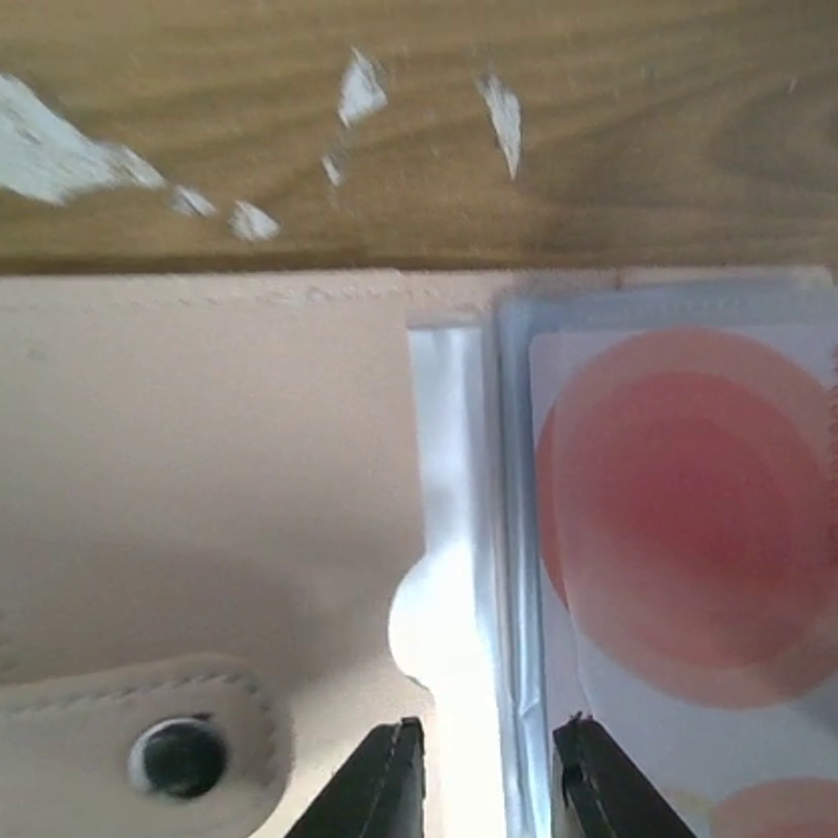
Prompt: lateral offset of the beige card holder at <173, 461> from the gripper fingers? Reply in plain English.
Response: To be in line with the beige card holder at <173, 461>, the fingertips should slide 0.040 metres to the left.

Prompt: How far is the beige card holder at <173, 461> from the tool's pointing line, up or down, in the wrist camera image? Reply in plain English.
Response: Aligning the fingers with the beige card holder at <173, 461>, as seen in the wrist camera, takes a vertical move of 0.032 metres up.

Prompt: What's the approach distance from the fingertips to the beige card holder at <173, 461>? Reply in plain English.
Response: The remaining forward travel before the fingers are even with the beige card holder at <173, 461> is 0.022 metres.

